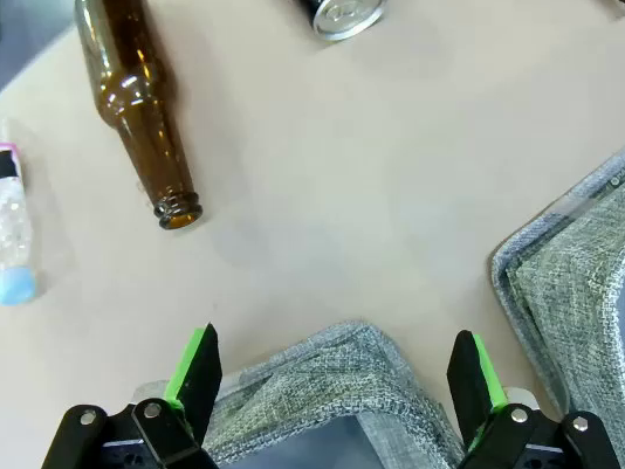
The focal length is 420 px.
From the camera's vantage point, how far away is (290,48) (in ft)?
0.85

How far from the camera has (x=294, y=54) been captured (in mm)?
257

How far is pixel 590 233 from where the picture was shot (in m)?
0.15

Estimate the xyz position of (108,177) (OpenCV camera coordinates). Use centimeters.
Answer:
(-14.1, -4.0, 26.9)

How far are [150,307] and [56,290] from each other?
0.08 m

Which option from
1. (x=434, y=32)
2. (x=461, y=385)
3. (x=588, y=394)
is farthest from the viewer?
(x=434, y=32)

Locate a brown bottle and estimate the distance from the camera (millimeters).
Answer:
(143,102), 229 millimeters

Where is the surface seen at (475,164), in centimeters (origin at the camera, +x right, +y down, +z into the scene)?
(9.6, -4.1, 23.6)

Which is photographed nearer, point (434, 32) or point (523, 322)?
point (523, 322)

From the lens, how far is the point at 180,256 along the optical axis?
0.26 meters

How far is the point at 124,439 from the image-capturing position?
88 mm

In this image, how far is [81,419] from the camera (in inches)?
3.43

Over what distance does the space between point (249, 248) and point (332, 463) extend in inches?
5.48

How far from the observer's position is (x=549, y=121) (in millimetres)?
231

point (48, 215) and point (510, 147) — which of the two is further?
point (48, 215)

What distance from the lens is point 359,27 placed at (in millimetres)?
252

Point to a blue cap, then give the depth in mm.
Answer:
[14,287], 241 mm

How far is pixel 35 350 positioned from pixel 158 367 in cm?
11.3

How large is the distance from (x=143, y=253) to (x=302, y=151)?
121 mm
